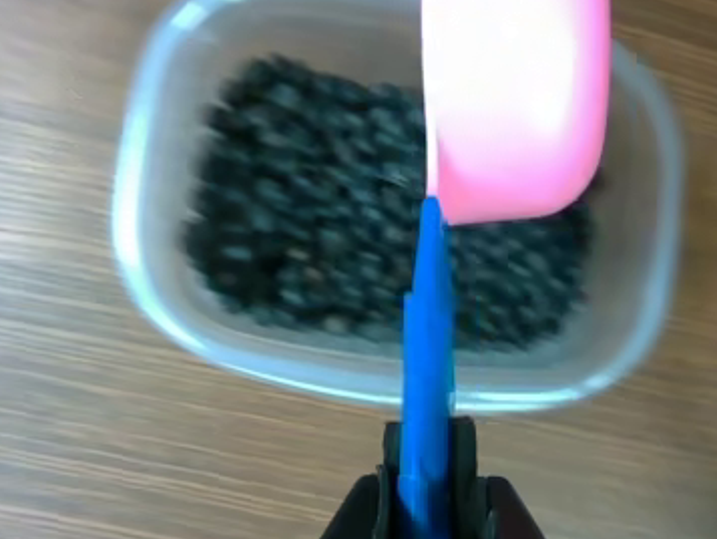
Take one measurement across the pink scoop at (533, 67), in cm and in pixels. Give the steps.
True size ≈ 3.4 cm
Opposite edges: (424, 67), (609, 67)
Size in pixels = 609 - 424 = 185 px
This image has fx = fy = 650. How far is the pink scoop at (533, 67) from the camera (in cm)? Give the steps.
Depth = focal length * true size / size in pixels = 650 * 3.4 / 185 = 11.9 cm
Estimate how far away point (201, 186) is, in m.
0.20
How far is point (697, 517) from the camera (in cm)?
27.1
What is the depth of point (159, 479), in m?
0.24
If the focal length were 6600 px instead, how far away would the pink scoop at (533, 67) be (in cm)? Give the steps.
Depth = focal length * true size / size in pixels = 6600 * 3.4 / 185 = 121.3 cm
